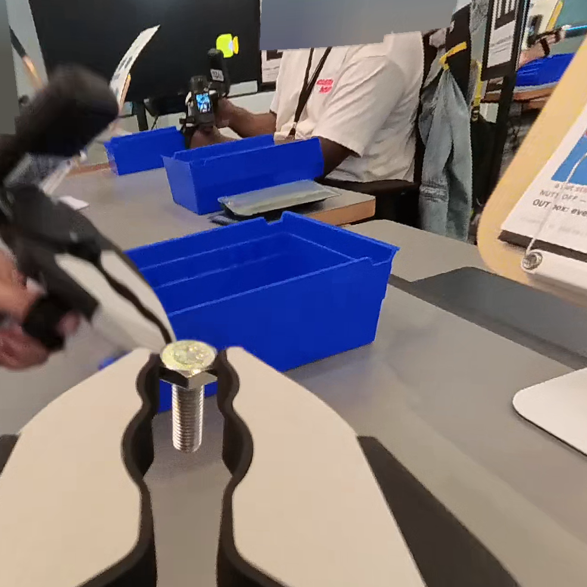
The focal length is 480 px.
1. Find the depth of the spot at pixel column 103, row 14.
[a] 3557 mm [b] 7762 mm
a
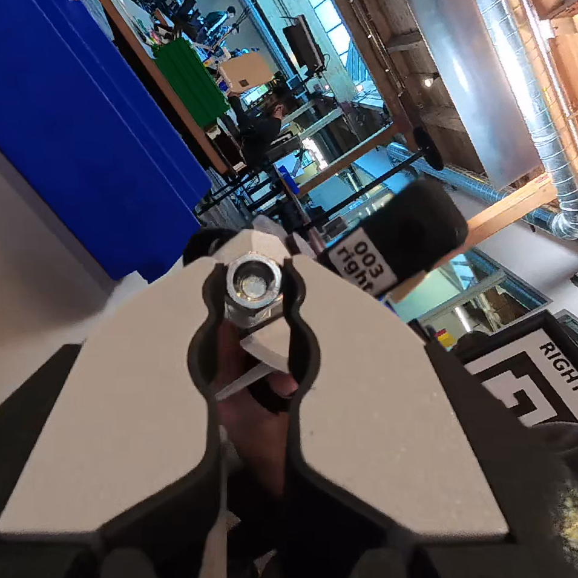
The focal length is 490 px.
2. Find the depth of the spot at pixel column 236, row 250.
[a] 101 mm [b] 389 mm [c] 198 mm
c
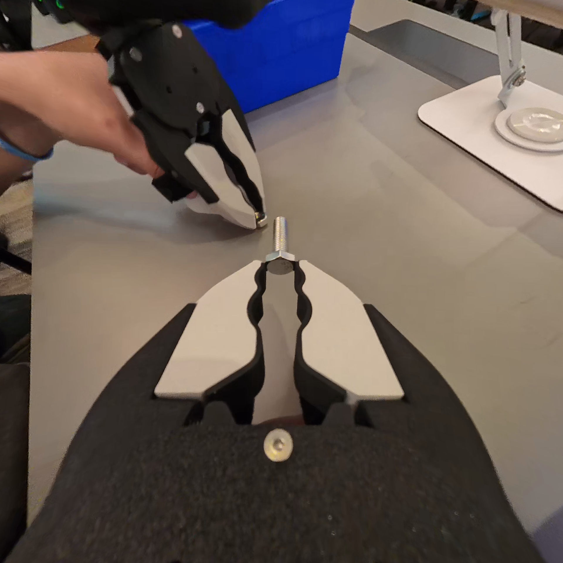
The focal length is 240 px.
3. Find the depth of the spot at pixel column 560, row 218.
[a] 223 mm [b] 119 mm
a
